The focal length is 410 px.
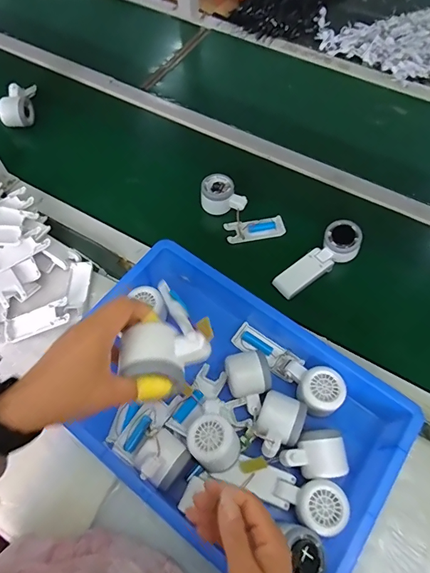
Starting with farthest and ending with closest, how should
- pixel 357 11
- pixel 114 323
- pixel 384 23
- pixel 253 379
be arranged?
pixel 357 11, pixel 384 23, pixel 253 379, pixel 114 323

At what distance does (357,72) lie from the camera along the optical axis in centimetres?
94.3

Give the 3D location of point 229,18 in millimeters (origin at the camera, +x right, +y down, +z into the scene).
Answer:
(38, -709, 1049)

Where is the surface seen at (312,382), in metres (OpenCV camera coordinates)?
(0.129, 0.127, 0.543)

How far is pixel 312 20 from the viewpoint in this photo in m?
1.026

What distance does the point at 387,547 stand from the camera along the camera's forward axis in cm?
52.0

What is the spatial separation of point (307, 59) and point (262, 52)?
113 mm

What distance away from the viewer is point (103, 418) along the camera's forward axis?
55.9 centimetres

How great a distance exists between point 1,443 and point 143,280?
0.328 meters

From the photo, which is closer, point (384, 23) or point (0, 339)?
point (0, 339)

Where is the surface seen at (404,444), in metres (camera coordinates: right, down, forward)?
(0.226, 0.188, 0.495)

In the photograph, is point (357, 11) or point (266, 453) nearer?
point (266, 453)

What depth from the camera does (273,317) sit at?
2.025ft

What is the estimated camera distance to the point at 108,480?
1.755 feet

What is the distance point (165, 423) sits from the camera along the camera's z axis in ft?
1.784

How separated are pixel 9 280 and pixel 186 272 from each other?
28.2cm

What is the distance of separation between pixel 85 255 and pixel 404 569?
24.65 inches

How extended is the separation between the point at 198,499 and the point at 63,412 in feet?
0.536

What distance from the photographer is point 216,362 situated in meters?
0.636

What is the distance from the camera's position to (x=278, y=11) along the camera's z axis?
1034mm

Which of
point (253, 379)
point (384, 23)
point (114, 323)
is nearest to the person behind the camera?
point (114, 323)

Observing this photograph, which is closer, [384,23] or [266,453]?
[266,453]

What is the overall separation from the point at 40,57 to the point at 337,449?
103.6cm
